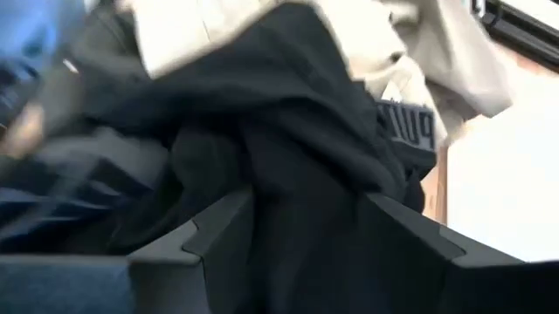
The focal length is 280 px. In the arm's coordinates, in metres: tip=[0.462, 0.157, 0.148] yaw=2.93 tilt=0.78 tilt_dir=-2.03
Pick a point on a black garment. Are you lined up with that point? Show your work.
Black garment: at (288, 131)
Spot straight below the gripper: (307, 206)
Error right in the picture ≈ -0.009 m
Error up in the picture ≈ 0.028 m
Picture right, in the arm's axes = (cos(yaw), sin(yaw)) = (cos(2.93), sin(2.93)) = (-0.978, 0.210)
Picture up, in the arm's axes = (-sin(yaw), cos(yaw)) = (-0.210, -0.978)
Move = error right × picture right + error up × picture up = -0.009 × (-0.978, 0.210) + 0.028 × (-0.210, -0.978) = (0.003, -0.029) m
Goal = tip + move = (0.462, 0.157) + (0.003, -0.029) = (0.465, 0.128) m
Distance to move = √(0.003² + (-0.029)²) = 0.029 m
Lined up (within 0.02 m)? 0.029 ≥ 0.02, so no
